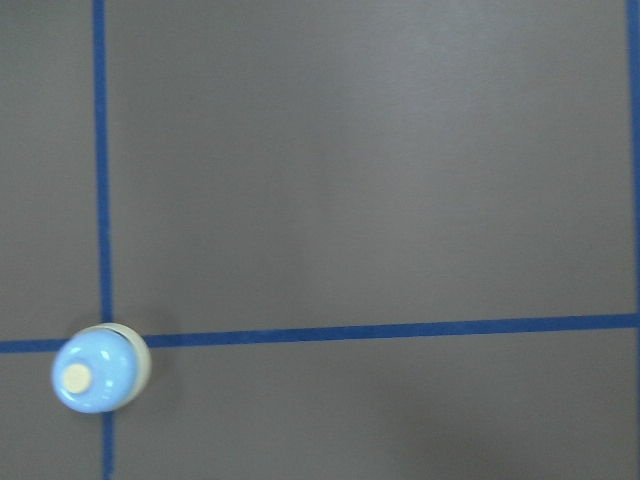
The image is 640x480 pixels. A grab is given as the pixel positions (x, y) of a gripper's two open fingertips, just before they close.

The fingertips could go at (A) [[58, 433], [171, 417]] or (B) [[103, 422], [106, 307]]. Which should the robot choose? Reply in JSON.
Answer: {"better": "B", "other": "misses"}

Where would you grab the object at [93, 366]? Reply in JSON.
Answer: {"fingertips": [[82, 314], [128, 417]]}

